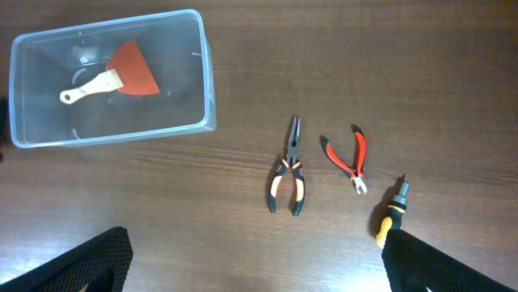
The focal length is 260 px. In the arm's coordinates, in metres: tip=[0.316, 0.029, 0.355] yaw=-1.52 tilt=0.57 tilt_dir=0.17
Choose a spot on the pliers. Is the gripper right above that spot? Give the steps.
Pliers: pixel (292, 161)
Where the gripper would land: (273, 193)
Gap right in the image ≈ 0.033 m
Gap up in the image ≈ 0.054 m
Image right, in the arm's axes = (cos(yaw), sin(yaw)) = (cos(-1.52), sin(-1.52)) = (0.051, -0.999)
Image up, in the arm's axes = (-sin(yaw), cos(yaw)) = (0.999, 0.051)
Move = gap right · image right + gap up · image up = 0.033 · (0.051, -0.999) + 0.054 · (0.999, 0.051) = (0.056, -0.030) m
Target = tip + move = (0.316, 0.029) + (0.056, -0.030) = (0.372, -0.001) m
Length of the move = √(0.056² + (-0.030)²) = 0.064 m
Lined up (within 0.02 m)? 0.064 ≥ 0.02, so no
